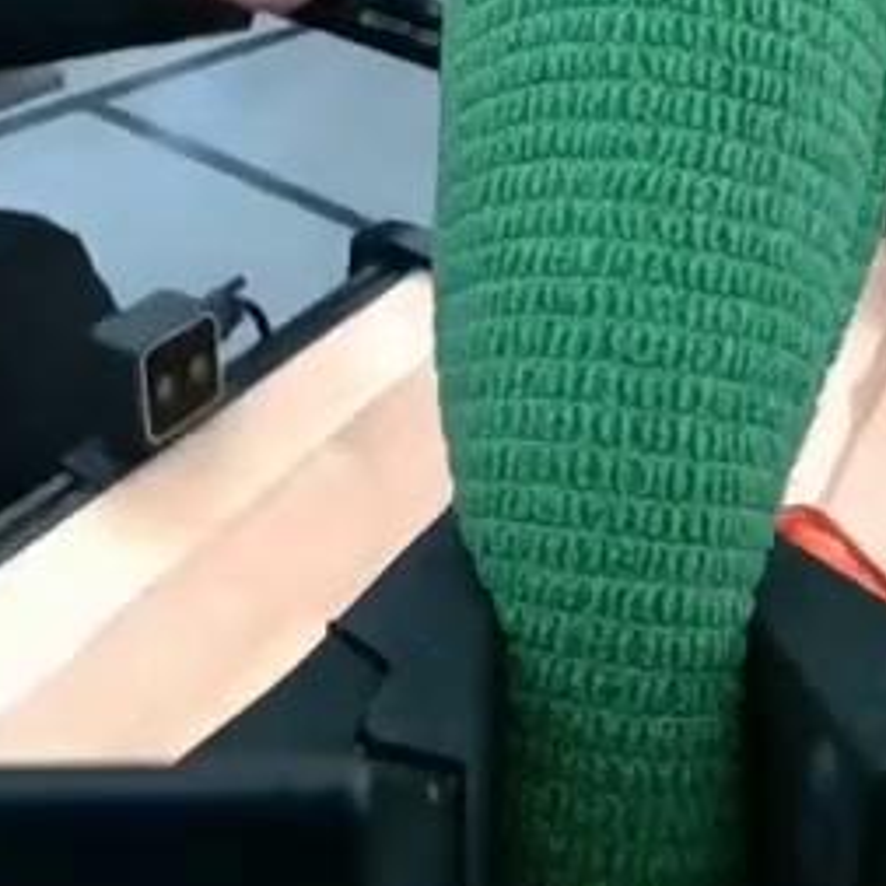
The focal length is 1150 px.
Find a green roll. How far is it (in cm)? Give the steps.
Position in the image: (667, 232)
Endpoints: (440, 315), (834, 354)
Size in pixels = √((834 − 440)² + (354 − 315)²) = 396 px
Real size ≈ 2.9 cm
Distance from the camera = focal length × real size ÷ size in pixels = 1150 × 2.9 ÷ 396 = 8.4 cm
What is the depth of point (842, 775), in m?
0.063
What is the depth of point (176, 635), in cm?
37.5
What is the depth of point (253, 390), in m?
0.488
